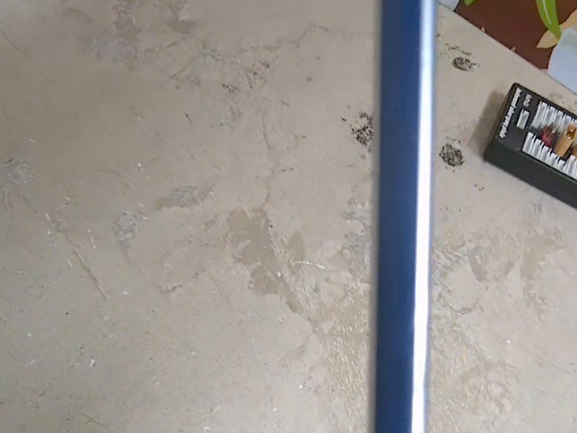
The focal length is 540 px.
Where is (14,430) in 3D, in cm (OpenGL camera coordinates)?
(-12.5, -9.6, -26.9)

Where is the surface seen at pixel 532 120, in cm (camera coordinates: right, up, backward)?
(18.2, 6.6, -39.6)

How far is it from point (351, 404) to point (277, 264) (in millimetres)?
91

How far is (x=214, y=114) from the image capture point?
39.2 centimetres

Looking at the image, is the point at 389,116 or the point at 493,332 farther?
the point at 493,332

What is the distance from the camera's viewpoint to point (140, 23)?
433mm

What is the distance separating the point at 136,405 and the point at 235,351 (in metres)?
0.06

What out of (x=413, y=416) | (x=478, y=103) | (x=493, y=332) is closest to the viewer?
(x=413, y=416)

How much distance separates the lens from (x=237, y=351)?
0.979 ft

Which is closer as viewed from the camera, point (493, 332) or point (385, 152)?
point (385, 152)

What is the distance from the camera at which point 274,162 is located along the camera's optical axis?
375 mm

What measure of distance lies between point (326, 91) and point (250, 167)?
0.09 m

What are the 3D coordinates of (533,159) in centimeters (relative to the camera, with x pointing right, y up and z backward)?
(17.6, 3.8, -37.6)

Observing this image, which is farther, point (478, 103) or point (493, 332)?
point (478, 103)

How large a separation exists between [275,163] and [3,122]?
0.16 meters

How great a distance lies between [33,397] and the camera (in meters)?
0.28

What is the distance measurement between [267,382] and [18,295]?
0.441ft

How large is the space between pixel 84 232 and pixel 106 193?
27 millimetres

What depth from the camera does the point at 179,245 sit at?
0.33 meters

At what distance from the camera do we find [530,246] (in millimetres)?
356

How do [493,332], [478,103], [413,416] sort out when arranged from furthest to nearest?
[478,103] > [493,332] > [413,416]

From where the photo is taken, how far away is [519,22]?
1.725 ft

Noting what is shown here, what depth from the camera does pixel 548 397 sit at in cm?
29.5
